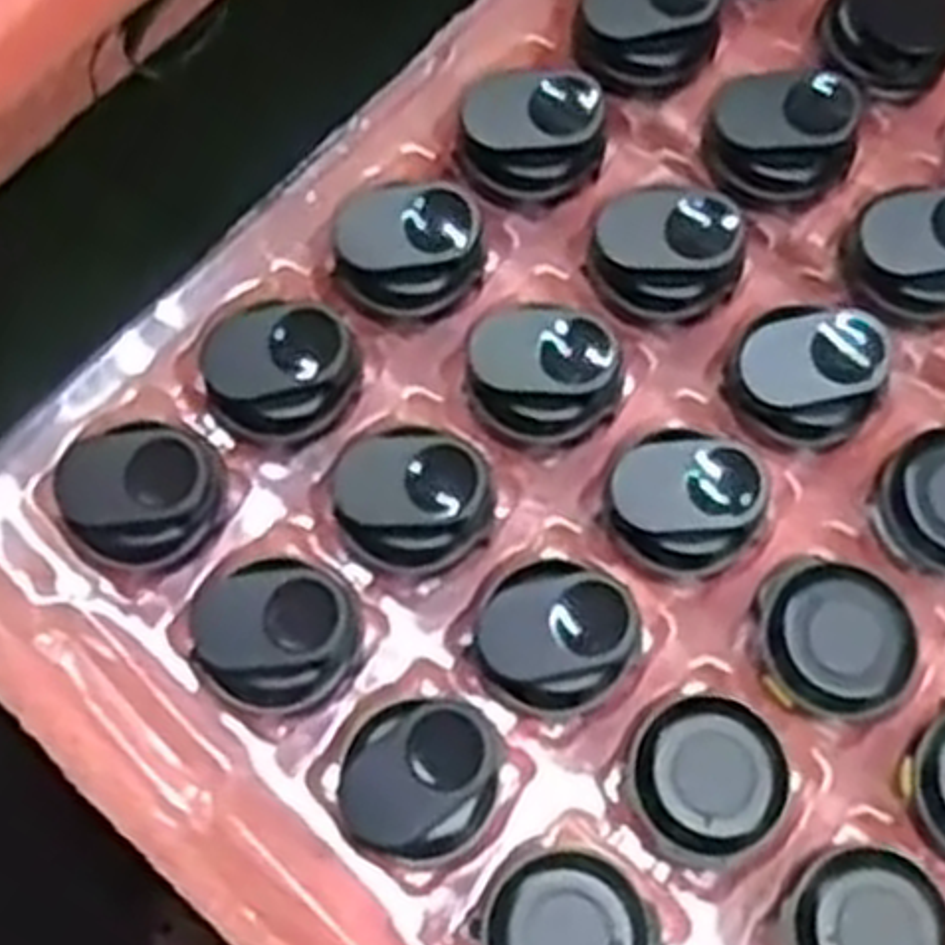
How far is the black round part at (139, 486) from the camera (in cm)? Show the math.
Endpoints: (53, 495), (225, 495)
Physical size ≈ 3.2 cm
Apparent size = 225 − 53 = 172 px
Focal length ≈ 1490 px
Distance from the camera = focal length × physical size ÷ apparent size = 1490 × 3.2 ÷ 172 = 27.7 cm
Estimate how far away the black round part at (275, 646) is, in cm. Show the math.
Endpoints: (190, 637), (360, 637)
Physical size ≈ 3.1 cm
Apparent size = 360 − 190 = 170 px
Distance from the camera = focal length × physical size ÷ apparent size = 1490 × 3.1 ÷ 170 = 27.2 cm
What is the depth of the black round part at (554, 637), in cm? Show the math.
Endpoints: (471, 637), (640, 637)
Physical size ≈ 3.1 cm
Apparent size = 640 − 471 = 169 px
Distance from the camera = focal length × physical size ÷ apparent size = 1490 × 3.1 ÷ 169 = 27.3 cm
